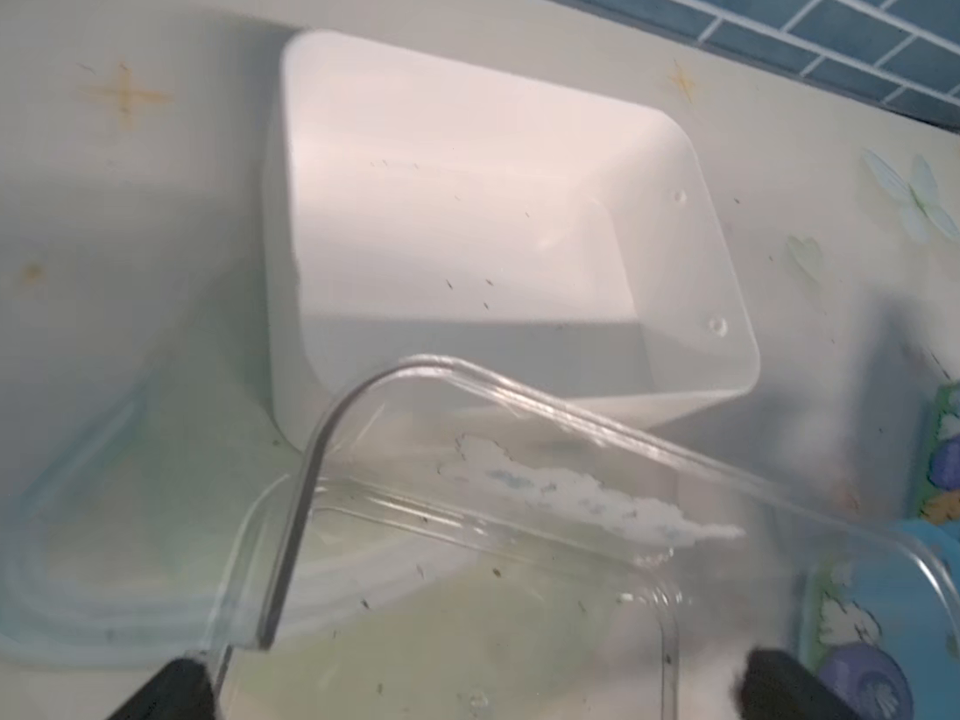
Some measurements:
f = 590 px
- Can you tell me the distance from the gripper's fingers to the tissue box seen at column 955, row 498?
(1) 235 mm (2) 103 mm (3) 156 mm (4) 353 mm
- 4
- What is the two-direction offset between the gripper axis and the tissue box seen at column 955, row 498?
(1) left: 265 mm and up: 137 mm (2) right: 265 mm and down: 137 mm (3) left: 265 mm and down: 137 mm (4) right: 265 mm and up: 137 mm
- 2
